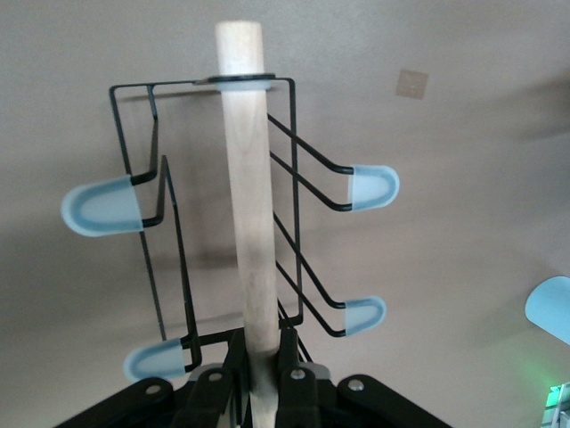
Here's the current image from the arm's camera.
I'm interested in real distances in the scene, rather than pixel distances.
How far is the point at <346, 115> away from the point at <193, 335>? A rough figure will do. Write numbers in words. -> Twenty-six centimetres
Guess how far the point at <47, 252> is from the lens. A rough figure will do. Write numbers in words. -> Thirty-two centimetres
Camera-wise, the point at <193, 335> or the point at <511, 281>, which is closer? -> The point at <193, 335>
